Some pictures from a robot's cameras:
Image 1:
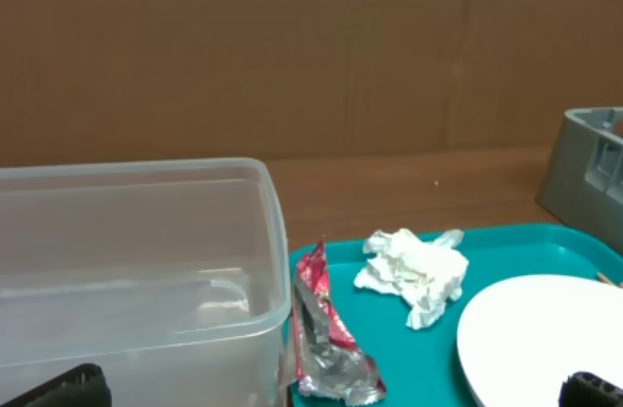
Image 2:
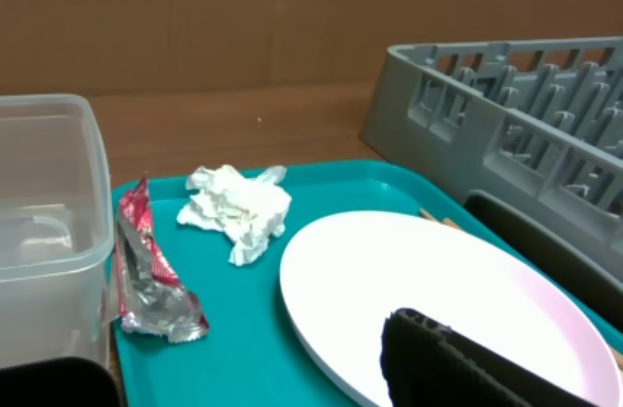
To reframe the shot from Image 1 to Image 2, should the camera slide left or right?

Right.

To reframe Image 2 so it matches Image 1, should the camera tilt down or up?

Up.

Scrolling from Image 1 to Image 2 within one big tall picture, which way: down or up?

Down.

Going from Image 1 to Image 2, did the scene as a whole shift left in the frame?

Yes.

